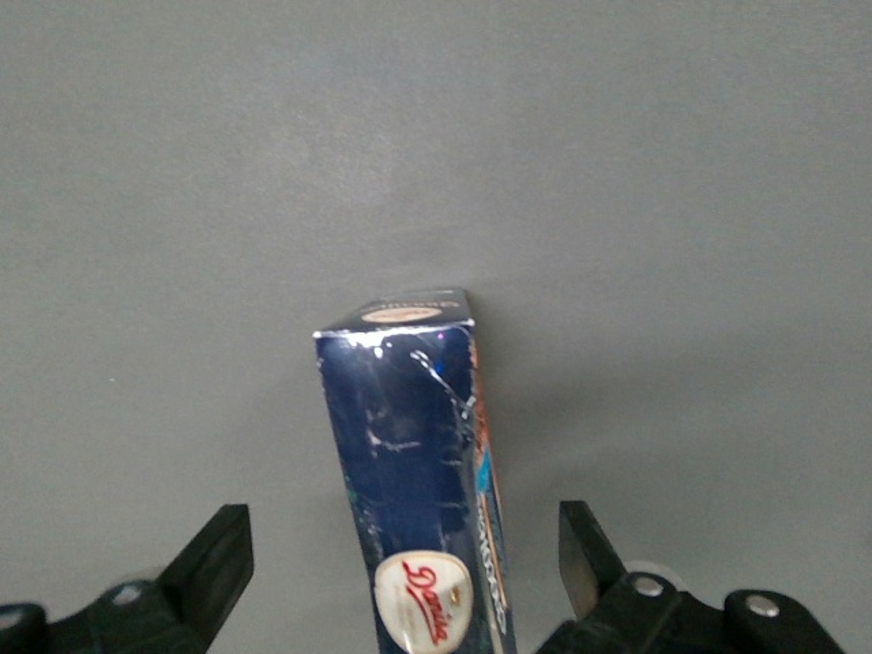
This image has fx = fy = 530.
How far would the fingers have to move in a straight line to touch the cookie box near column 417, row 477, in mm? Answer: 30 mm.
